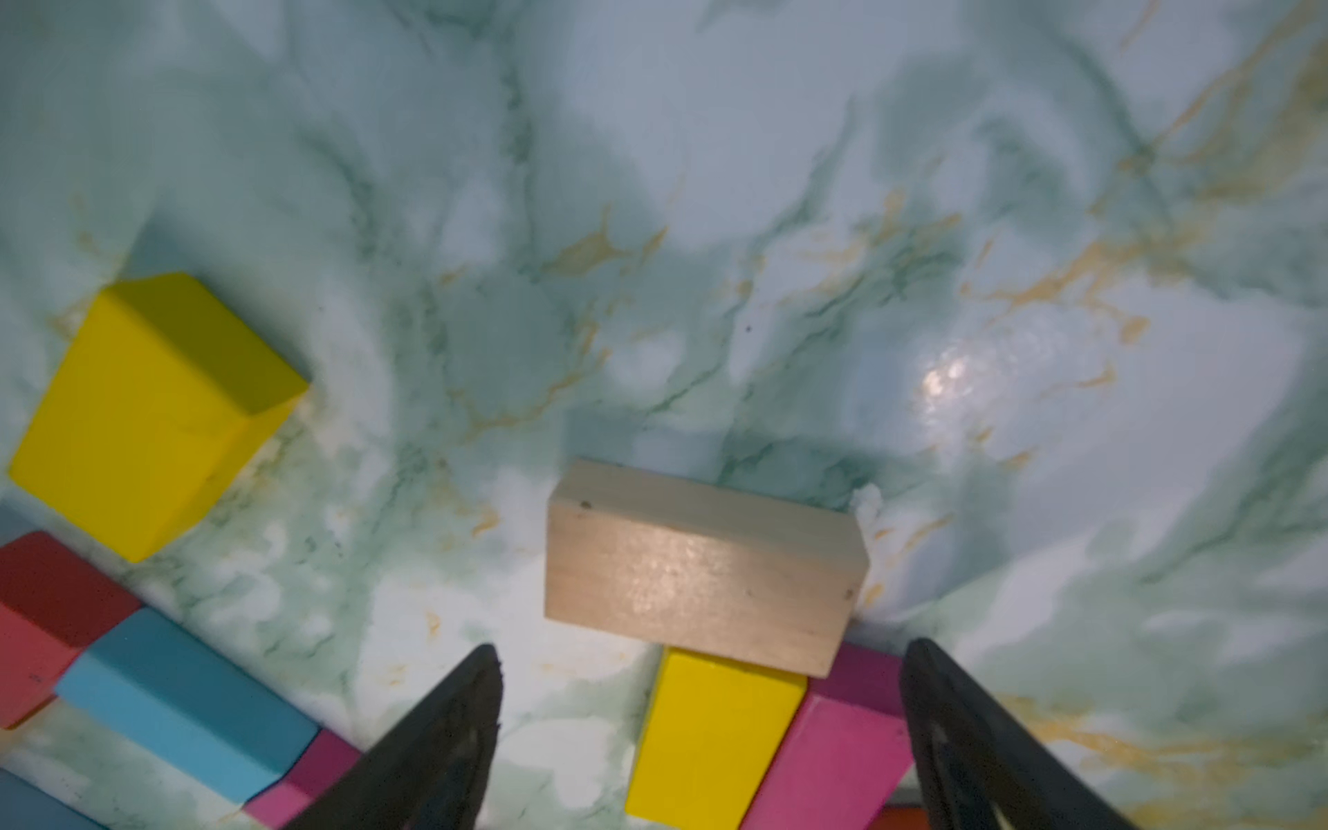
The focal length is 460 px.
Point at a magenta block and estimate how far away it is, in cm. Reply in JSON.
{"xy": [835, 753], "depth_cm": 10.3}
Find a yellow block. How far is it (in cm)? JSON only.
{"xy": [718, 732], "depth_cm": 10.5}
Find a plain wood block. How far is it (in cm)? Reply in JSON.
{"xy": [705, 567], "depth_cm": 8.8}
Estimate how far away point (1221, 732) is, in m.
0.113
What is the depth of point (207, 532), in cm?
11.6
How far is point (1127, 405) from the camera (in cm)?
8.3
